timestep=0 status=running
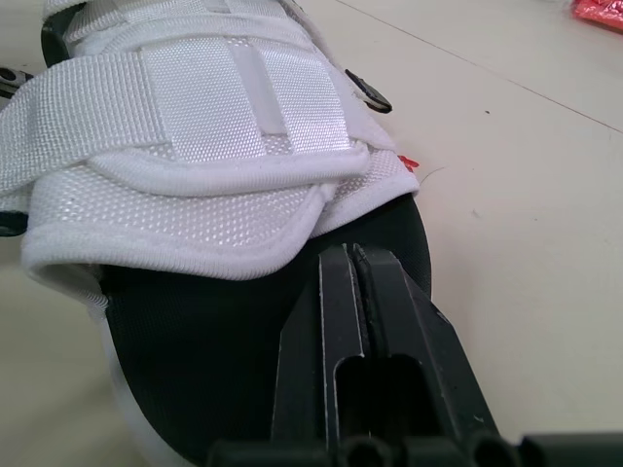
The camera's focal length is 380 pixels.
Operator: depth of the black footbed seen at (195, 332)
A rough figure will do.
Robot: Approximately 9 cm.
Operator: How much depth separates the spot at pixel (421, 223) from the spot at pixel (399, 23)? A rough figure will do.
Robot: That's about 15 cm.
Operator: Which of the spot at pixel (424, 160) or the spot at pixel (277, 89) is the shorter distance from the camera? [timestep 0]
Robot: That would be the spot at pixel (277, 89).
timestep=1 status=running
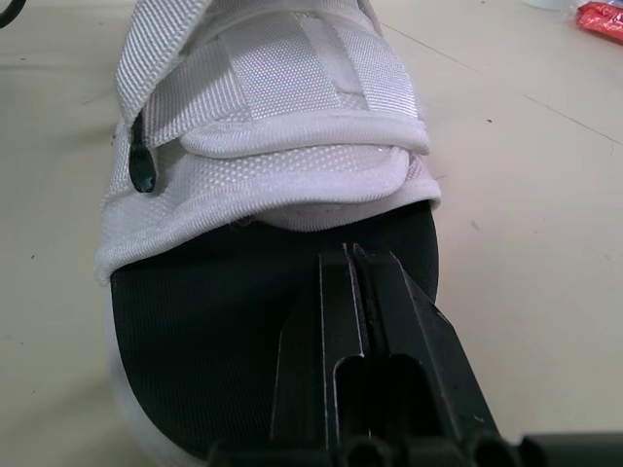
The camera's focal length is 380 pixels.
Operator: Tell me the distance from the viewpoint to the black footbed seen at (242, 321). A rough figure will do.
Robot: Roughly 10 cm.
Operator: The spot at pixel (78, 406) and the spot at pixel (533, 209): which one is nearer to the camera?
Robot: The spot at pixel (78, 406) is in front.
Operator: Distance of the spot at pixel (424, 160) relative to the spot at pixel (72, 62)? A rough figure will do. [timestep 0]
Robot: Close to 13 cm.
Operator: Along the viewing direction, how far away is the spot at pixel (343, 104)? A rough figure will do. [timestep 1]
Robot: 10 cm, roughly.
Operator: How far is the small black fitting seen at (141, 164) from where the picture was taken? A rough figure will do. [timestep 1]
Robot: Somewhere near 10 cm.
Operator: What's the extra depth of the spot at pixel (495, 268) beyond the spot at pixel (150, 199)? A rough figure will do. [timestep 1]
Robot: I'd say 2 cm.
